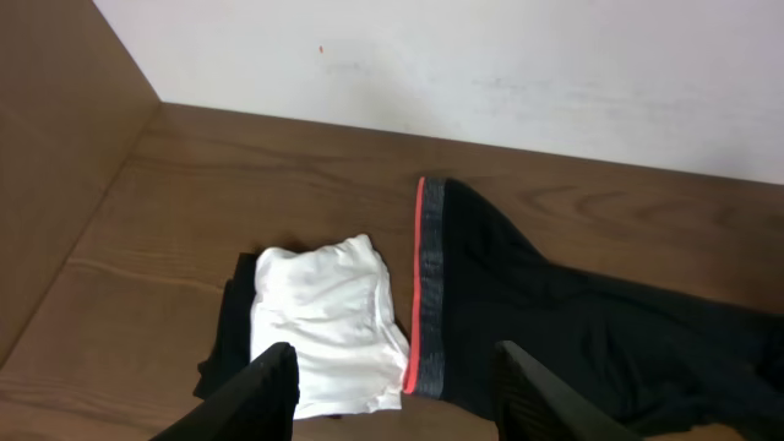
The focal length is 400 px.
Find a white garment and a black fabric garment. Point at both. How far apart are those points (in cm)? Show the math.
White garment: pixel (322, 304), depth ≈ 52.5 cm
Black fabric garment: pixel (668, 355), depth ≈ 56.8 cm
Difference across the image ≈ 49.7 cm
Depth difference = 56.8 - 52.5 = 4.3 cm
Total distance = √(difference across the image² + depth difference²) = √(49.7² + 4.3²) = 49.9 cm
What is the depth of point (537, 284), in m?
0.609
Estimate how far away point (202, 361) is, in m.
0.514
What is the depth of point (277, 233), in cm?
65.4
